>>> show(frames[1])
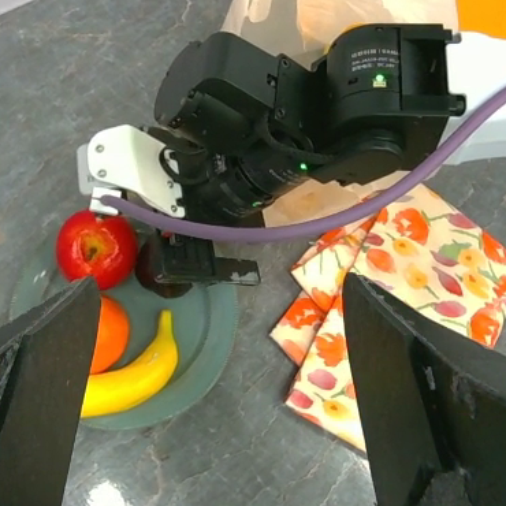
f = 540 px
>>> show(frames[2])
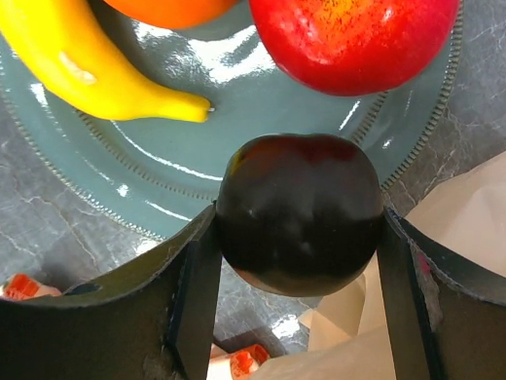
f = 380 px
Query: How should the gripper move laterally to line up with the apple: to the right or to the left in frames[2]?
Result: right
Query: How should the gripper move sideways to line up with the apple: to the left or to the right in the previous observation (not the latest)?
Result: left
